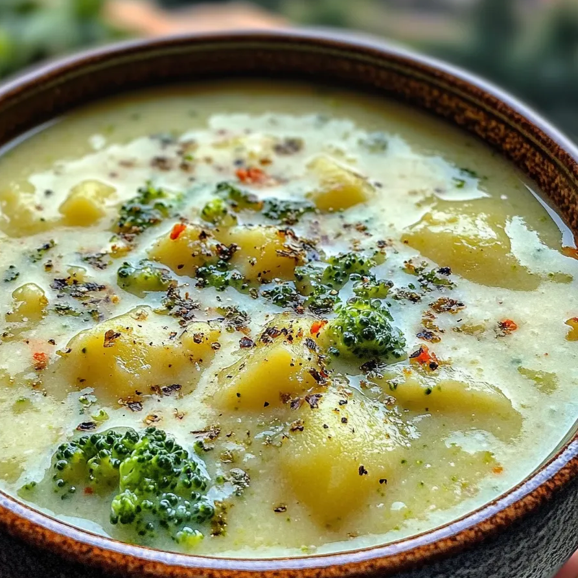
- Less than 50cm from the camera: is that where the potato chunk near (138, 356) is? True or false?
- True
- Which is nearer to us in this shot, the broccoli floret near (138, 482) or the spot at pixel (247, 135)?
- The broccoli floret near (138, 482)
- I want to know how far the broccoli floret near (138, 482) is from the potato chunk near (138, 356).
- 3.4cm
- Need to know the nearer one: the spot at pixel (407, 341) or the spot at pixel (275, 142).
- The spot at pixel (407, 341)
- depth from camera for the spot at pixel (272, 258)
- 30.9cm
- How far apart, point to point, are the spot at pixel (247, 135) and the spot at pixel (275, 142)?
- 0.8cm
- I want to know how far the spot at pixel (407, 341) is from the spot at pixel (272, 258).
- 3.8cm
